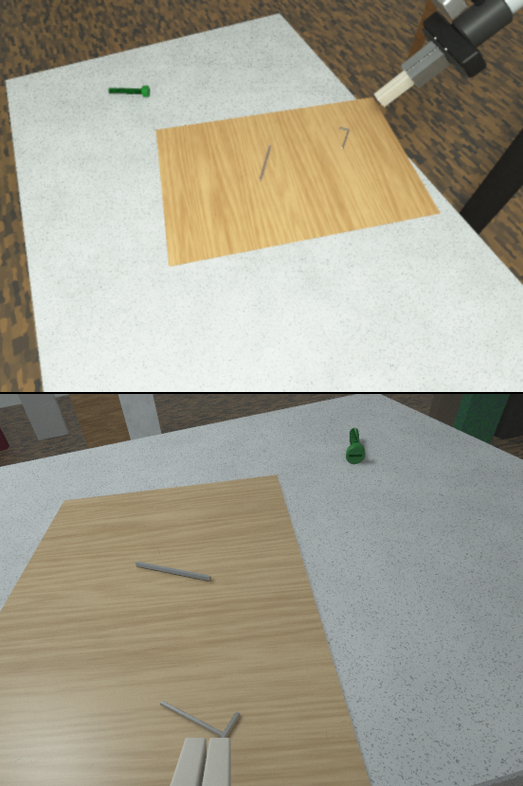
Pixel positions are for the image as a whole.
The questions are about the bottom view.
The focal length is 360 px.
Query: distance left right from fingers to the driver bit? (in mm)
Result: left: 44
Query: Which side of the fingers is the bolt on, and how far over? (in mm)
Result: right: 160
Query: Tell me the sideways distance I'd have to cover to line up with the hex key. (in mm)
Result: left: 9
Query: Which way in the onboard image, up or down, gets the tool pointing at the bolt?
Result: up
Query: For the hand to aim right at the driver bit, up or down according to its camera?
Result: up
